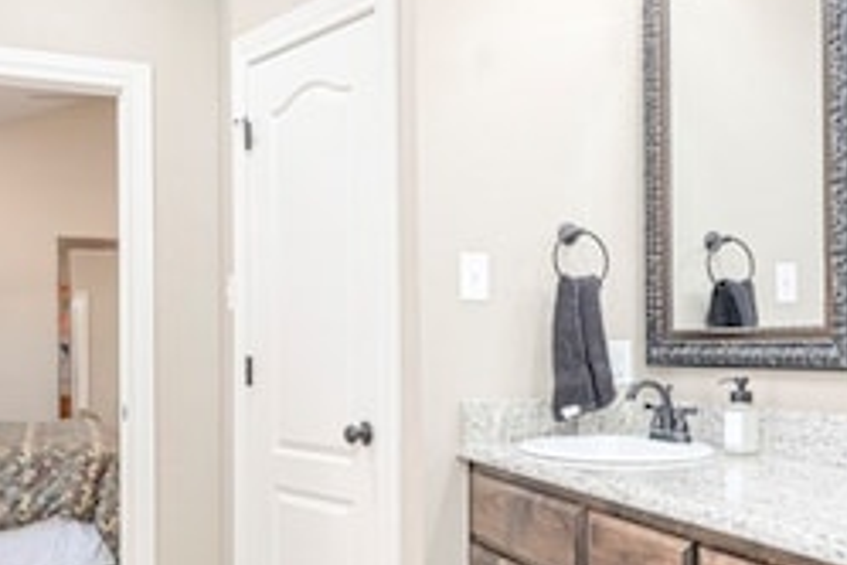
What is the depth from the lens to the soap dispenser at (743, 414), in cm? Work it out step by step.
Edge pixels: (741, 375), (741, 455)
Actual size across the view: about 18.1 cm
Size in pixels = 455 - 375 = 80 px
Focal length: about 990 px
Distance = focal length * actual size / size in pixels = 990 * 18.1 / 80 = 224.0 cm
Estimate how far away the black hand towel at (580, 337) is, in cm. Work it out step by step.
Edge pixels: (567, 274), (586, 413)
Actual size across the view: about 35.7 cm
Size in pixels = sqrt((586 - 567)^2 + (413 - 274)^2) = 140 px
Distance = focal length * actual size / size in pixels = 990 * 35.7 / 140 = 252.4 cm
